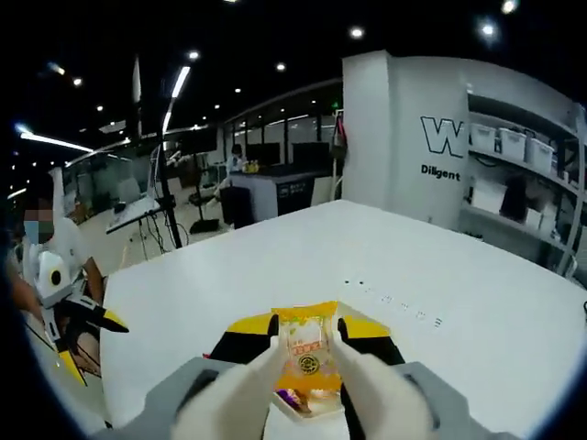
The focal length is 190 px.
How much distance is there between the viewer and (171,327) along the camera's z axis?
0.920 ft

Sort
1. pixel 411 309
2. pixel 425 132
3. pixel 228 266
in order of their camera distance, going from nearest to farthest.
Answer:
pixel 411 309 → pixel 228 266 → pixel 425 132

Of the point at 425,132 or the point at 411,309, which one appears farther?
the point at 425,132

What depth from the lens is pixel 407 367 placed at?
0.052m

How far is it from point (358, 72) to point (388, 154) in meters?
1.235

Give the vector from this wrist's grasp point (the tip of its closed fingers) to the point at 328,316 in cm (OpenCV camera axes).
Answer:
(3.3, 10.2, 19.1)

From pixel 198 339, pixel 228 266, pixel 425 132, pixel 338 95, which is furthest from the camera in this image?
pixel 338 95

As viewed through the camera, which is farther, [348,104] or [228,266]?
[348,104]

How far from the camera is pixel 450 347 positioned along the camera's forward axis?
0.225 metres

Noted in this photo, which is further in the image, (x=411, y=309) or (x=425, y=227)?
(x=425, y=227)

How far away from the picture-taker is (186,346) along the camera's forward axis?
0.251 m

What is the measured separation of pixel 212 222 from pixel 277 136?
8.539 feet

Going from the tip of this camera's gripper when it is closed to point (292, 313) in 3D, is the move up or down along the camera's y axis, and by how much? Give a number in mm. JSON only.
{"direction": "down", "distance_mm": 93}

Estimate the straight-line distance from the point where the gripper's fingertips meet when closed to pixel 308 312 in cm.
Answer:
21.4

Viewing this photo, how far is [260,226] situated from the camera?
0.756m

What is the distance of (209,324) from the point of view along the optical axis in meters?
0.307

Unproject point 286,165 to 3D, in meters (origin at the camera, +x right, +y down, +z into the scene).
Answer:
(-0.301, -1.099, 3.233)

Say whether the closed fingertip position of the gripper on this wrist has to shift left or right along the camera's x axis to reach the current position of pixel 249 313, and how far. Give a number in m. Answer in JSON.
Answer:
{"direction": "left", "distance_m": 0.117}

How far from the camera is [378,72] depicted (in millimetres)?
1716

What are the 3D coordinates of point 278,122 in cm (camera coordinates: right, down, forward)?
(-60.4, -250.6, 404.6)

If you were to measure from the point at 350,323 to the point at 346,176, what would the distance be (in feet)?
8.674

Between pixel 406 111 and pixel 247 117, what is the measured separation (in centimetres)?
434.5

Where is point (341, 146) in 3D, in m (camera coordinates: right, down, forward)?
(0.495, -1.086, 2.356)

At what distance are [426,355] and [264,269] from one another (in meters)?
0.423

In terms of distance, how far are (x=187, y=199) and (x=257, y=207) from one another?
8.677ft

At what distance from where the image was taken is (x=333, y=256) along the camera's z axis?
0.551m

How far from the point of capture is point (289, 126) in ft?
12.584
